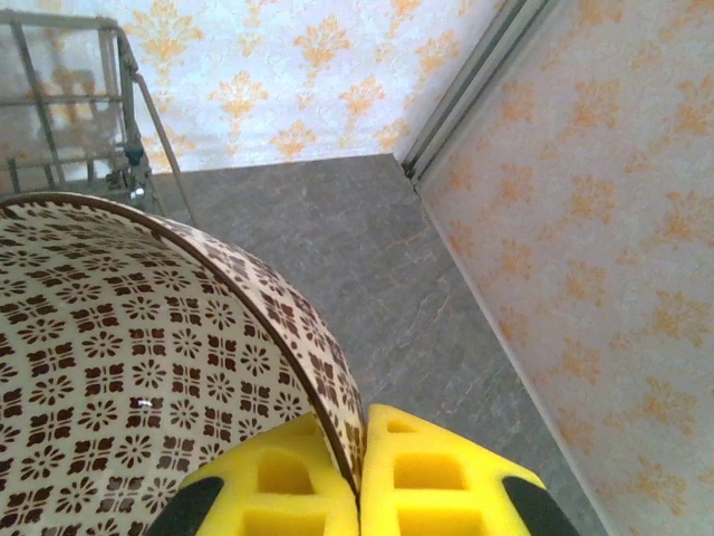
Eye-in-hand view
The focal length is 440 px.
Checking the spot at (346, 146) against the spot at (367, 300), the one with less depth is the spot at (367, 300).
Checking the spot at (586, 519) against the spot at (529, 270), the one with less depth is the spot at (586, 519).
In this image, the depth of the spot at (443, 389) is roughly 45.8 cm.
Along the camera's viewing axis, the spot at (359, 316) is 46.4 cm out.
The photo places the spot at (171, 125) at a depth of 41.7 cm.
